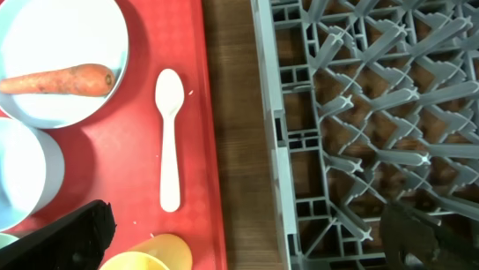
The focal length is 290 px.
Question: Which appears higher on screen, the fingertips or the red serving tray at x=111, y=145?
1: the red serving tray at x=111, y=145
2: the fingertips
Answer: 1

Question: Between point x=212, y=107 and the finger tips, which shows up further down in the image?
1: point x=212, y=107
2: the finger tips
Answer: 2

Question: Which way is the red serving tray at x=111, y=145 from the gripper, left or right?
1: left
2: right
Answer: 1

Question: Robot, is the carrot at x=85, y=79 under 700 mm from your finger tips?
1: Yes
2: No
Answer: 1

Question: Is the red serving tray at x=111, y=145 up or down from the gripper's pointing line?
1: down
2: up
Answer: 1

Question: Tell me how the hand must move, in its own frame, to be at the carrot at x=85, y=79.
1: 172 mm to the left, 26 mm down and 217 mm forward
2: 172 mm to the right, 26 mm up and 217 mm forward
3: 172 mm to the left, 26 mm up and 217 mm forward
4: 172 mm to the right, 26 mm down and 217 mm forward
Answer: 1

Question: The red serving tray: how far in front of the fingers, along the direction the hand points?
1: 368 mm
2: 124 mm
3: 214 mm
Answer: 3

